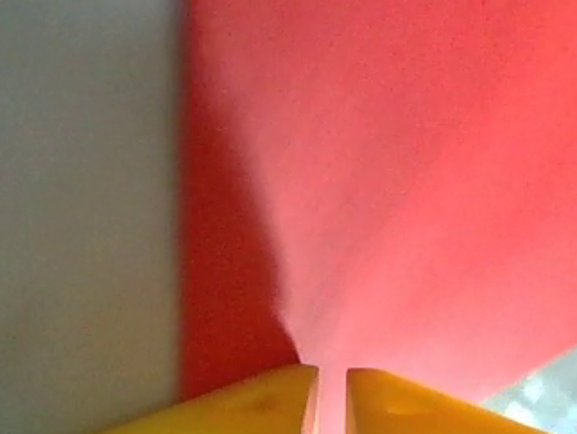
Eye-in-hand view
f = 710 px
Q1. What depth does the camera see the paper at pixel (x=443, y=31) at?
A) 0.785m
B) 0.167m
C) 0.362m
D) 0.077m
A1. D

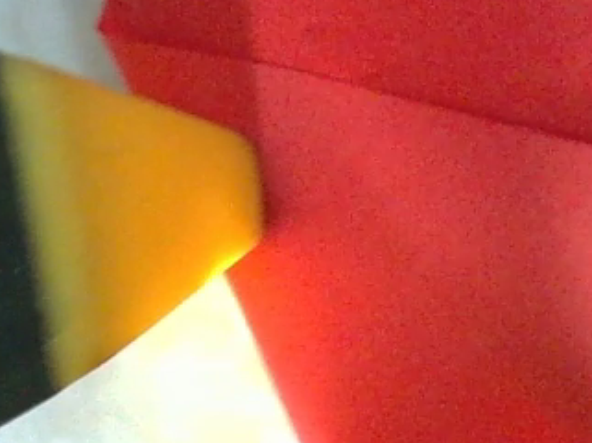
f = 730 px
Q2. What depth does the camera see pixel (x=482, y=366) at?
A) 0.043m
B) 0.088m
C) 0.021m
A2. B

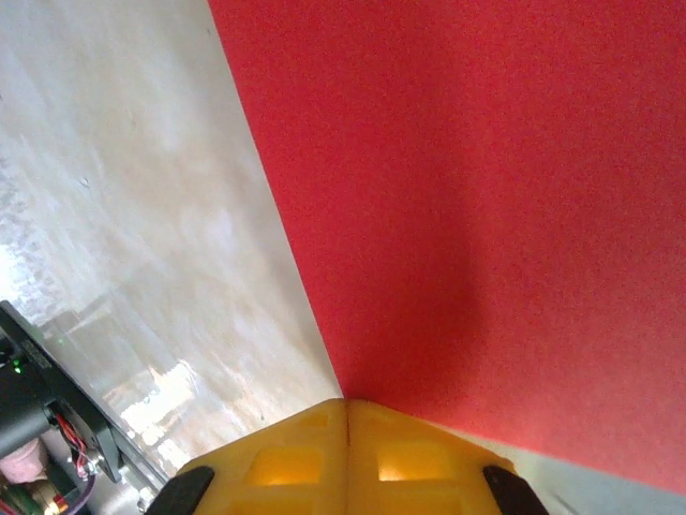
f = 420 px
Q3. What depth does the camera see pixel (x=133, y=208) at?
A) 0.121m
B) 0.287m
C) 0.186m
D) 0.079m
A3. A

